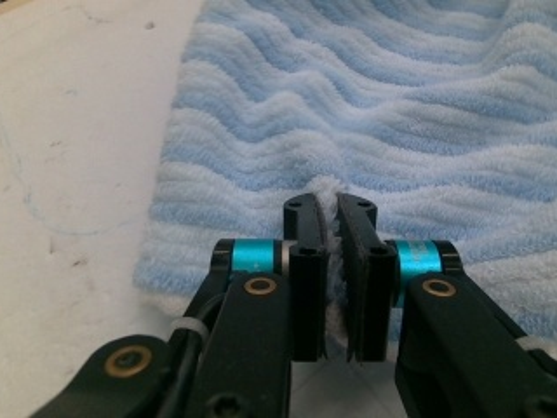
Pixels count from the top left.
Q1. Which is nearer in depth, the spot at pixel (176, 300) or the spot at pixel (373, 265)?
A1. The spot at pixel (373, 265).

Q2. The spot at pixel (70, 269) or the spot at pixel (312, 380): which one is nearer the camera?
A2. The spot at pixel (312, 380).

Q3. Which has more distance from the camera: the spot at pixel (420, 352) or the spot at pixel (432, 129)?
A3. The spot at pixel (432, 129).

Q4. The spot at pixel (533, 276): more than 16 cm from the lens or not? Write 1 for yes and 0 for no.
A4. 0

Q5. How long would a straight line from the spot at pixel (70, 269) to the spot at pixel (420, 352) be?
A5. Around 11.7 cm.

